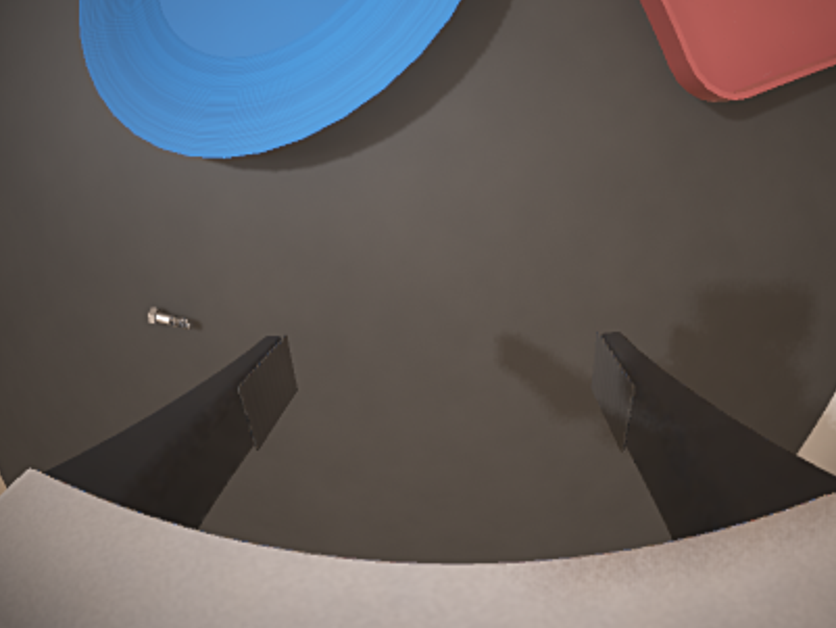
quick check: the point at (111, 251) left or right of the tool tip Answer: Should be left.
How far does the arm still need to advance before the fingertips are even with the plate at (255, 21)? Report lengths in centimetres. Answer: 9.1 cm from the fingertips.
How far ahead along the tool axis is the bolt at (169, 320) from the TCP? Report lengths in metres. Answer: Still 0.091 m.
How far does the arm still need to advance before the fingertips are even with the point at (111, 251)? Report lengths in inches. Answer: Approx. 3.8 in.
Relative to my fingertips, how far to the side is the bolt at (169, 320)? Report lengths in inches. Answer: That's 6.6 in left.
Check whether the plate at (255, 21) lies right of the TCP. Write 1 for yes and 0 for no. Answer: 0
